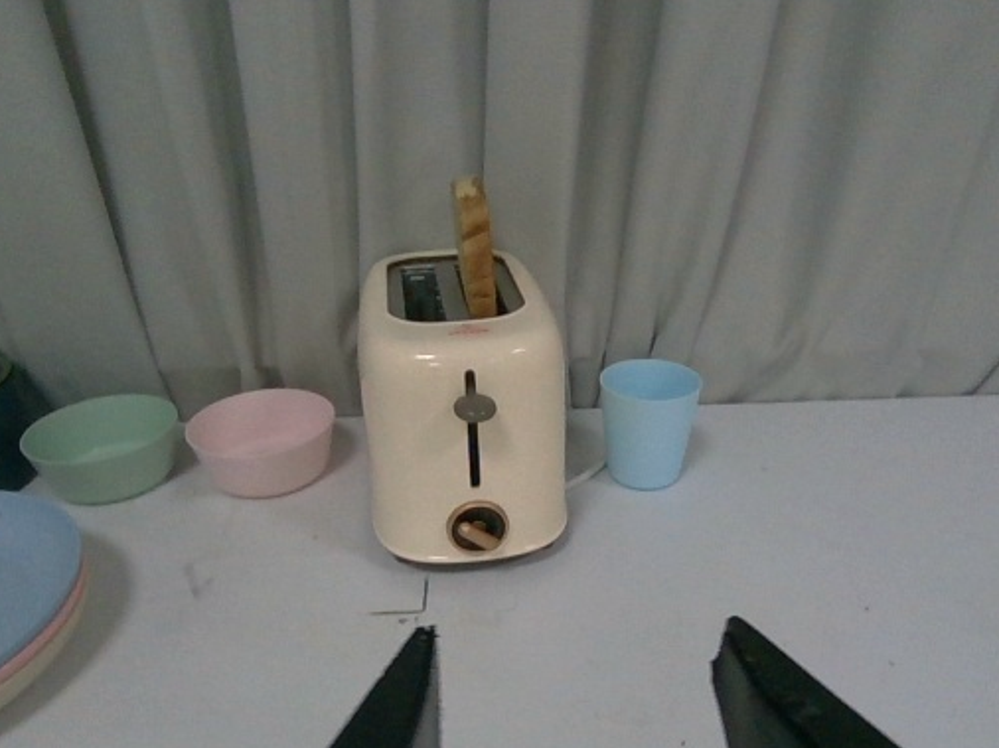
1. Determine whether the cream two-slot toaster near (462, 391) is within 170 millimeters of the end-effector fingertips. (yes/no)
No.
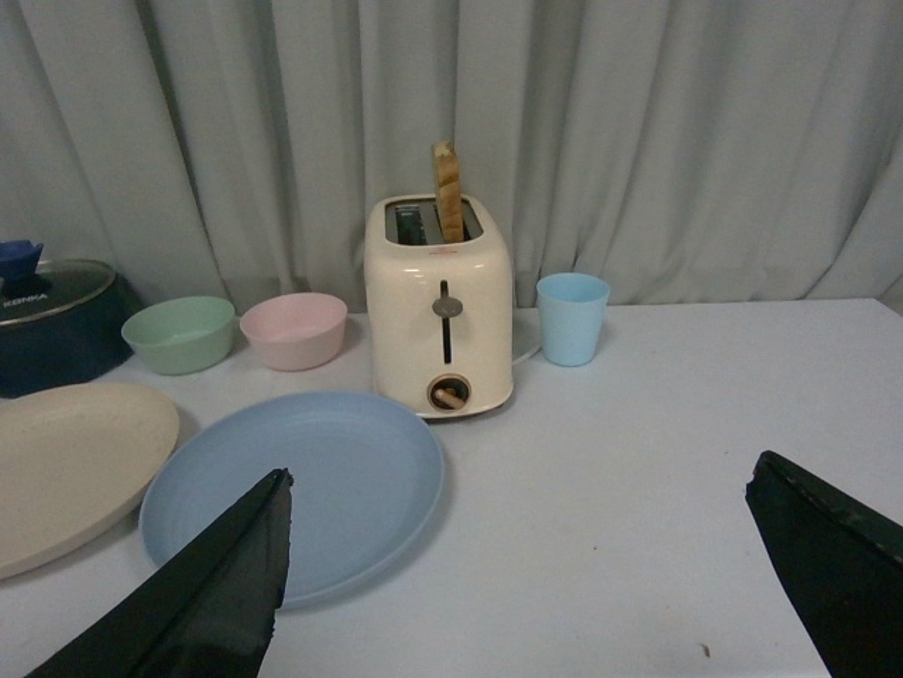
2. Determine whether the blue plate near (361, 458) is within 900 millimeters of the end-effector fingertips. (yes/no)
Yes.
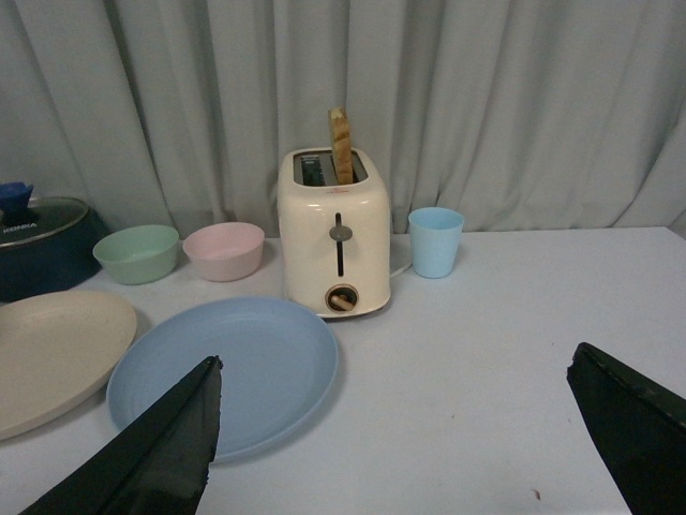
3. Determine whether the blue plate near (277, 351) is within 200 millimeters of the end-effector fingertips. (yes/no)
No.
